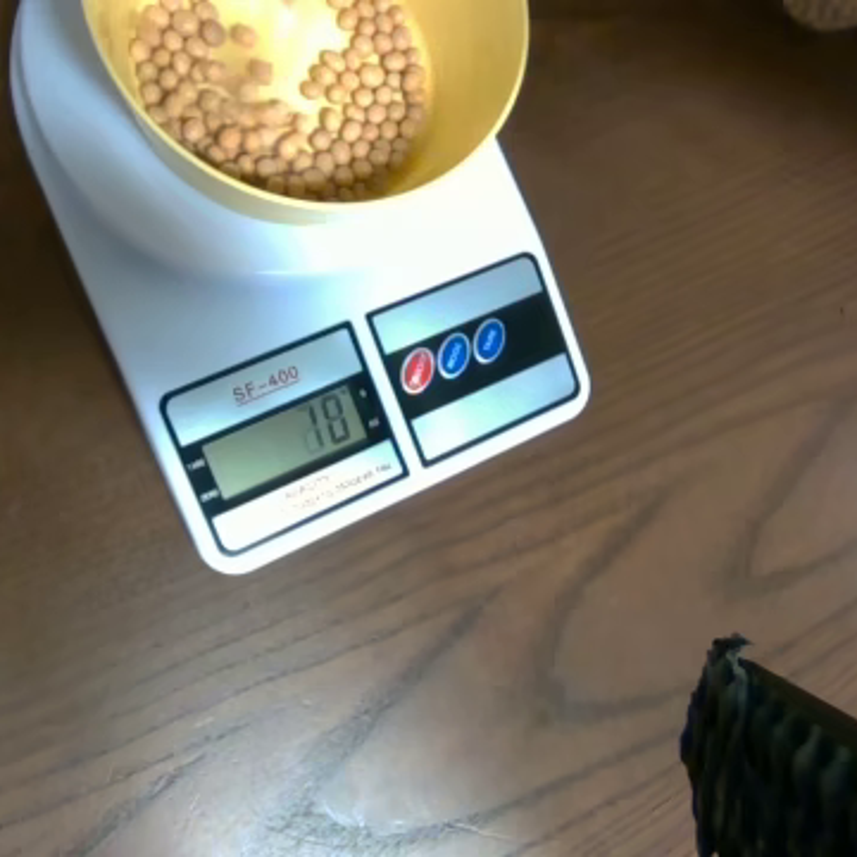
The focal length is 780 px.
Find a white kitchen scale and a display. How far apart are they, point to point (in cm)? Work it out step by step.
White kitchen scale: pixel (351, 353), depth ≈ 25.5 cm
Display: pixel (286, 441), depth ≈ 24.9 cm
Difference across the image ≈ 3.6 cm
Depth difference = 25.5 - 24.9 = 0.6 cm
Total distance = sqrt(difference across the image^2 + depth difference^2) = sqrt(3.6^2 + 0.6^2) = 3.6 cm
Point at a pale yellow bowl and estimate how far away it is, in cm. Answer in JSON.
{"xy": [460, 82], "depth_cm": 23.4}
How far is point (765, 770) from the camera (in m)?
0.08
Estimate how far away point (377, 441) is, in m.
0.26
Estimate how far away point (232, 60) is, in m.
0.23
